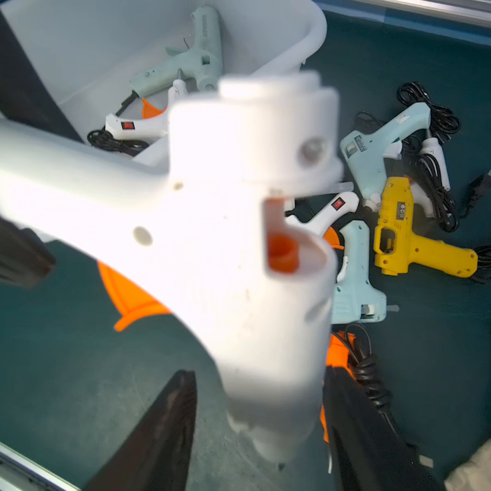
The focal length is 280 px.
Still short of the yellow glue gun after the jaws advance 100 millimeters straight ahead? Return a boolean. True
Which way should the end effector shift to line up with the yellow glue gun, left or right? right
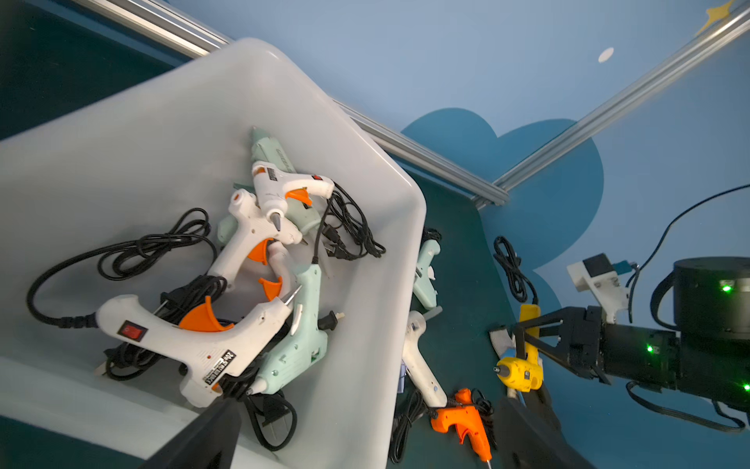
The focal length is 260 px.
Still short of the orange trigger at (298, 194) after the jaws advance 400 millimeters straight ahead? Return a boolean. False
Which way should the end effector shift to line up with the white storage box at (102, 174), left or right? left
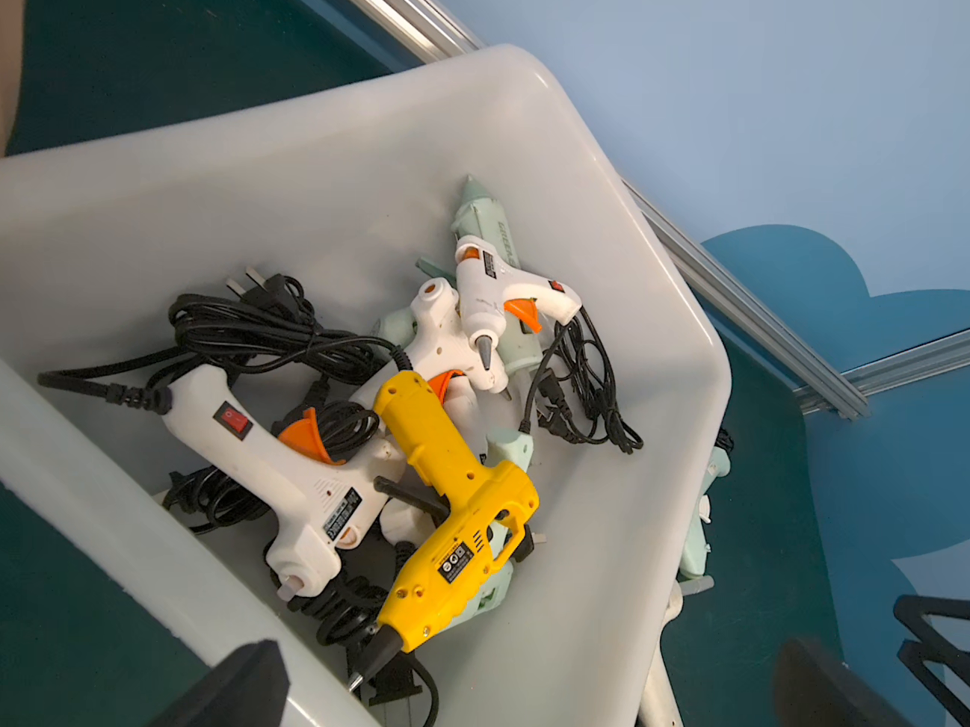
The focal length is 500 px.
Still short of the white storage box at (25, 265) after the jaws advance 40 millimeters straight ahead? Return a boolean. True
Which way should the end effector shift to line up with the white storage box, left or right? left
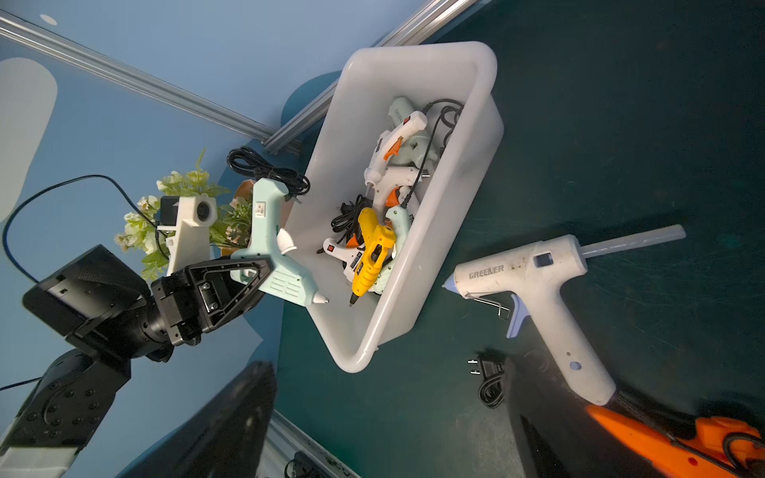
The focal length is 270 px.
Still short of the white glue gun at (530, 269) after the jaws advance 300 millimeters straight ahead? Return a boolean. False
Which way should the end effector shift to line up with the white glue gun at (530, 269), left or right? right
